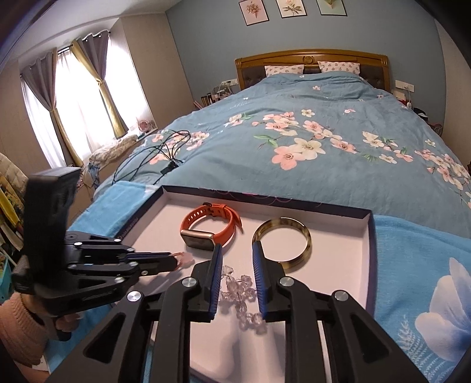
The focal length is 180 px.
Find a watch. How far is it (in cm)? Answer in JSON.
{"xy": [195, 238], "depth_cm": 18.8}
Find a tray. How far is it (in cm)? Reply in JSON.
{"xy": [226, 353], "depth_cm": 11.2}
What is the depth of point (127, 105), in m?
1.89
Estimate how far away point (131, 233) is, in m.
0.23
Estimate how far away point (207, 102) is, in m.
2.11
